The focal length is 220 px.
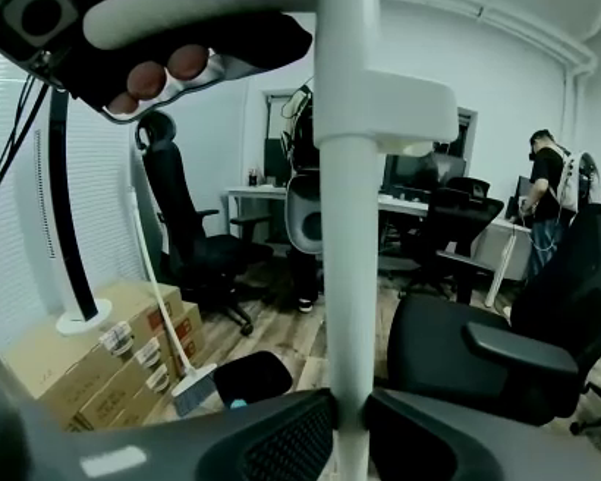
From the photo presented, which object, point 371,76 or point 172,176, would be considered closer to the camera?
point 371,76

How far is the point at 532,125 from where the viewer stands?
151.3 cm

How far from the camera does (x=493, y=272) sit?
0.628 metres

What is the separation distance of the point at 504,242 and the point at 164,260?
2.965 metres

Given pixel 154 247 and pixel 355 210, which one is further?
pixel 154 247

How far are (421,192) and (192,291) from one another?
1973 millimetres

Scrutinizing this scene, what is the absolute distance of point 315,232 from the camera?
1.247 m

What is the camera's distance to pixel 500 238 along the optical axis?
179.1cm

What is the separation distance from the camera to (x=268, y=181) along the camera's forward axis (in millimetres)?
2378

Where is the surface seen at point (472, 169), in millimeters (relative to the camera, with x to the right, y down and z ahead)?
(1681, -804, 1833)

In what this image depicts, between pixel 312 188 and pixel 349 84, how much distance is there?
1.171 meters

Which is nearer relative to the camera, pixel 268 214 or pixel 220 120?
pixel 268 214

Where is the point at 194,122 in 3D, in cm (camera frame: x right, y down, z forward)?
(-78.6, -86.5, 156.2)

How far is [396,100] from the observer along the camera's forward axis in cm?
7.3

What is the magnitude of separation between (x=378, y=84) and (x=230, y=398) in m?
0.921

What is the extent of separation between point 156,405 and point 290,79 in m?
2.839

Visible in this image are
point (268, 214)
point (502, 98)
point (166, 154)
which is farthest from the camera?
point (502, 98)

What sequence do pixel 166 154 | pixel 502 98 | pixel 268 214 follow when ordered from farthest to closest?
pixel 502 98
pixel 268 214
pixel 166 154

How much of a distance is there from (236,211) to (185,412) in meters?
1.605

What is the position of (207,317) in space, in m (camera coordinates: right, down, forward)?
(-0.630, 0.484, 1.404)

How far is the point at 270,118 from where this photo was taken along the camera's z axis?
8.182 feet

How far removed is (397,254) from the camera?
257.3cm

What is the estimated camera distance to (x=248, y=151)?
2298mm
